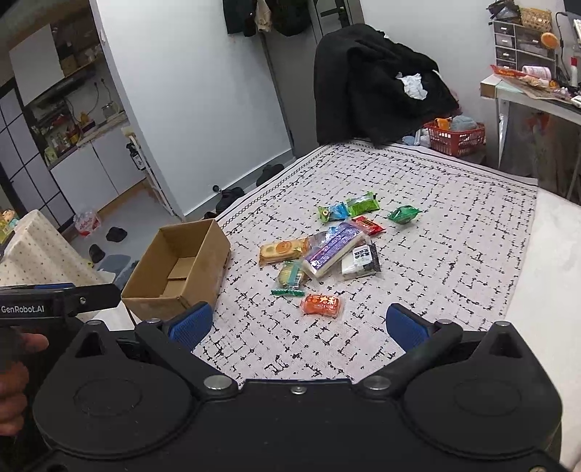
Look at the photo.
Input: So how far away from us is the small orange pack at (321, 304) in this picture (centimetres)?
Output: about 38.3 cm
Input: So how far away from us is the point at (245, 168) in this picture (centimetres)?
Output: about 170.6 cm
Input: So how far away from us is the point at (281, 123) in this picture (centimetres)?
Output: about 175.0 cm
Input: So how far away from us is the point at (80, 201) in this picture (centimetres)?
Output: about 190.6 cm
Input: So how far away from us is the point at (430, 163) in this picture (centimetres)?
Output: about 61.6 cm
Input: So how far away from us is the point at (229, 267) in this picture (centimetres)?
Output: about 53.8 cm
